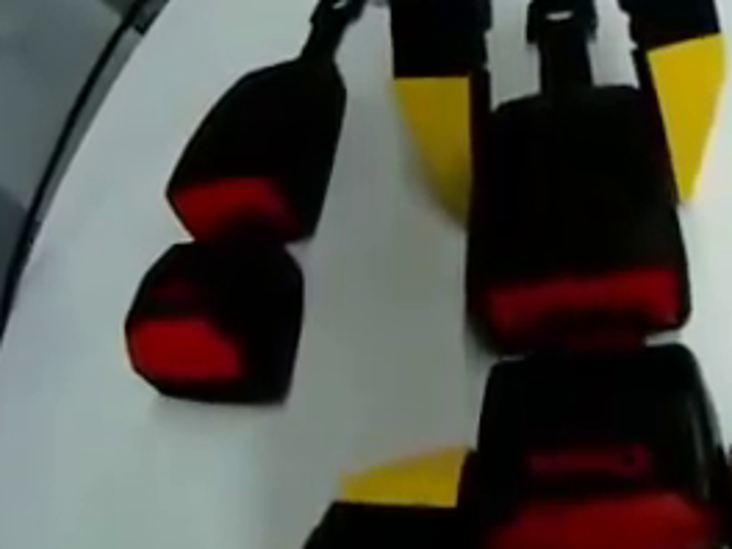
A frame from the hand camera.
In this picture, how far from the camera is the point at 467,109 (centimetres)? Format: JSON

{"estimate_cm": 14.2}

please estimate depth for the point at 392,367
Report lengths in centimetres. Format: JSON

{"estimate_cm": 15.7}

What's the straight distance from the point at 611,92 over to the point at 600,81 (centimetres)? Format: JSON

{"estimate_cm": 4.2}

closer to camera: the point at 611,92 or the point at 600,81? Format: JSON

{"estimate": "point at 611,92"}

What's the depth to the point at 203,464 (centimetres)? Format: JSON

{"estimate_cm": 16.6}

